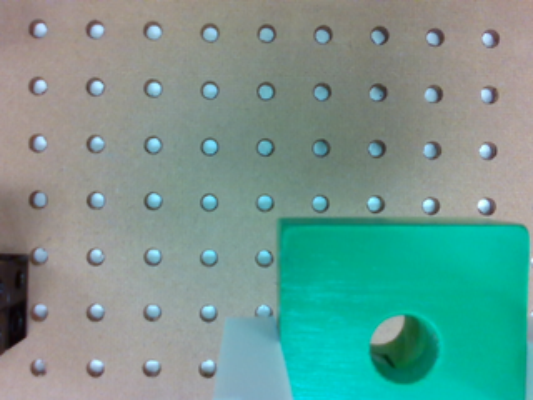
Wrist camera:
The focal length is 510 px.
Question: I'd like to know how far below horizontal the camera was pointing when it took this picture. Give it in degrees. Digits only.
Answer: 88

